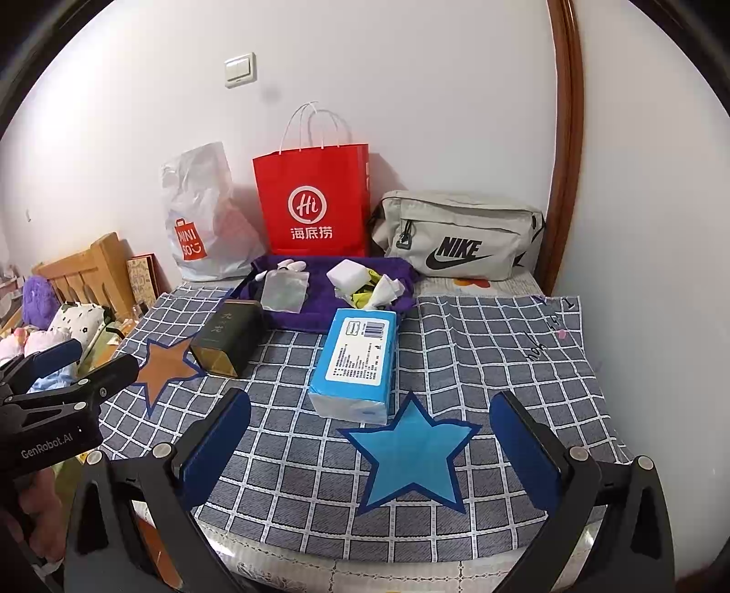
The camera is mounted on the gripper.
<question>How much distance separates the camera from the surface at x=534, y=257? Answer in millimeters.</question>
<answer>702 millimeters.</answer>
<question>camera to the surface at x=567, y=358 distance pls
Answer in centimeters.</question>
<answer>38.4 centimeters.</answer>
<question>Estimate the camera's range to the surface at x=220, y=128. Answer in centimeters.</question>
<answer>54.4 centimeters.</answer>
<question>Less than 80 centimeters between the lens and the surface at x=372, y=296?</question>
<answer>Yes.</answer>
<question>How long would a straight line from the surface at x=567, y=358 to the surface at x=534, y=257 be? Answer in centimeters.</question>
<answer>41.8 centimeters.</answer>
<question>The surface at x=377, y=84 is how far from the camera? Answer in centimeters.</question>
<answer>48.2 centimeters.</answer>
